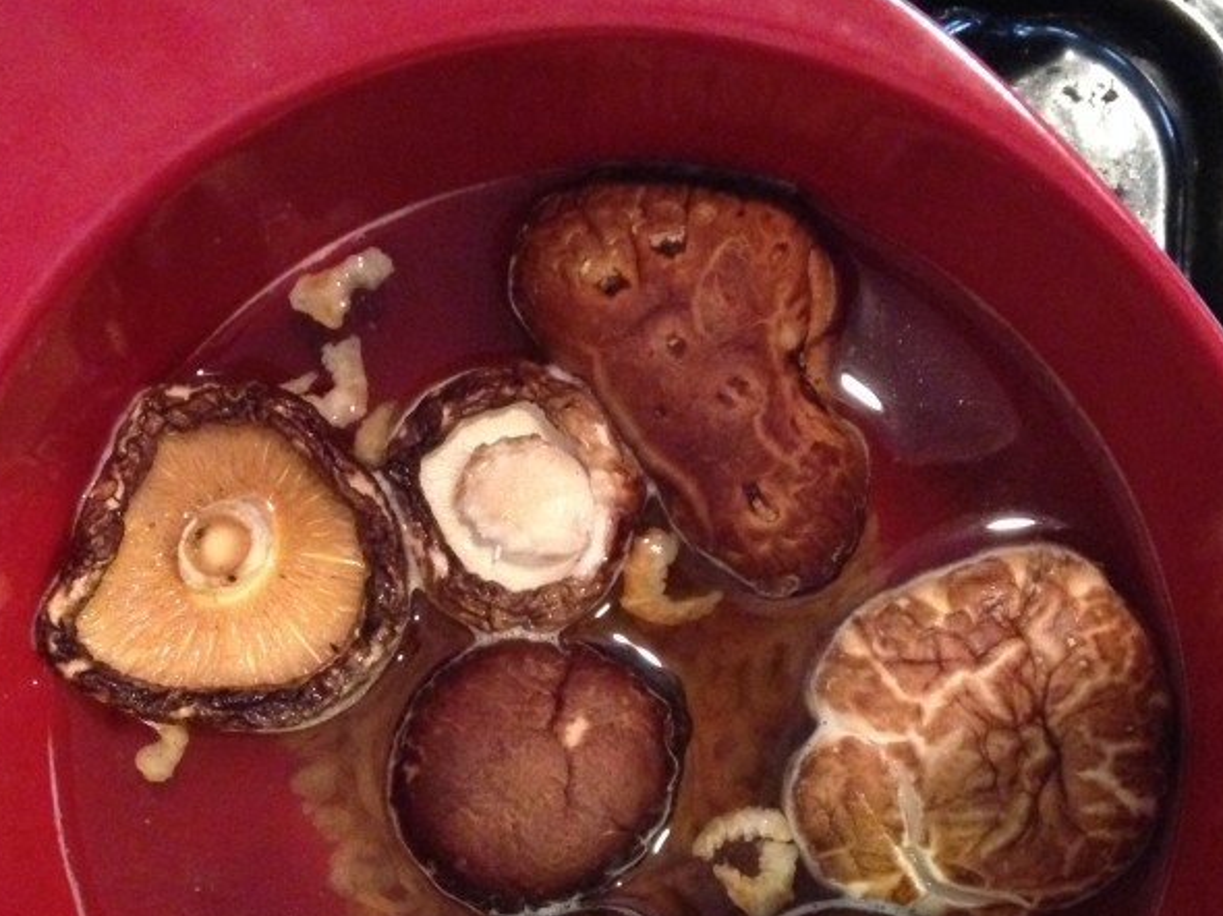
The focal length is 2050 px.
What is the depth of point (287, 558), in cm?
32.4
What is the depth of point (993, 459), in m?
0.332
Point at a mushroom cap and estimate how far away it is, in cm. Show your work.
Pixel: (705, 361)
Opposite edges: (595, 183), (836, 568)
Size in pixels = √((836 − 595)² + (568 − 183)²) = 454 px
True size ≈ 7.0 cm
Distance from the camera = focal length × true size ÷ size in pixels = 2050 × 7.0 ÷ 454 = 31.6 cm
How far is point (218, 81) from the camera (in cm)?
26.5
